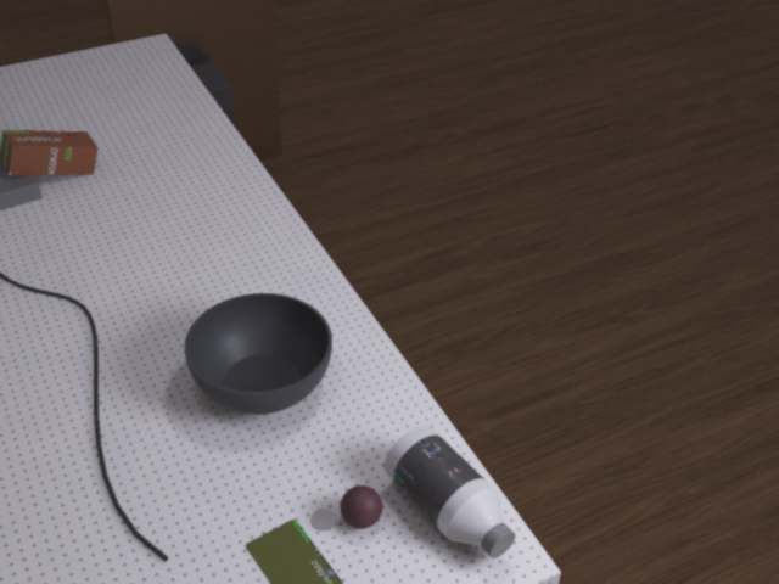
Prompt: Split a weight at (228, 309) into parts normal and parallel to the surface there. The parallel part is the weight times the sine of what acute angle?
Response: 83 degrees

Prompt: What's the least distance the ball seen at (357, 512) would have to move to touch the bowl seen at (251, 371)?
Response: 11.3 cm

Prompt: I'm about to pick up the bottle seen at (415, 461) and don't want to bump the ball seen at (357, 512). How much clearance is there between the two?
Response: 2.2 cm

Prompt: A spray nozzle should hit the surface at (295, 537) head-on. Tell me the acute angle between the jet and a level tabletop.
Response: 90 degrees

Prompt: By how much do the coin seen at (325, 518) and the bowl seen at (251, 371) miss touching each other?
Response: 11.1 cm

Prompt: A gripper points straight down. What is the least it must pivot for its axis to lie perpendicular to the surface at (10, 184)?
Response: 2 degrees

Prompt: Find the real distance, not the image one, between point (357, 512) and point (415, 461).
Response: 7.1 cm

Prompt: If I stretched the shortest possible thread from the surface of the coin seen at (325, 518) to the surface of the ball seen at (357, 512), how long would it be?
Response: 1.0 cm

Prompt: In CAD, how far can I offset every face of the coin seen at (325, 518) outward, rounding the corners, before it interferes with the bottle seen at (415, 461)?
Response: 6.2 cm

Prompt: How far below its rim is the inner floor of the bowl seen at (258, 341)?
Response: 5.9 cm

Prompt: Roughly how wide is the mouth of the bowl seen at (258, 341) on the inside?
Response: 14.3 cm

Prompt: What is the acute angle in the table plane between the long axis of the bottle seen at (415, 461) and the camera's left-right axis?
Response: 53 degrees

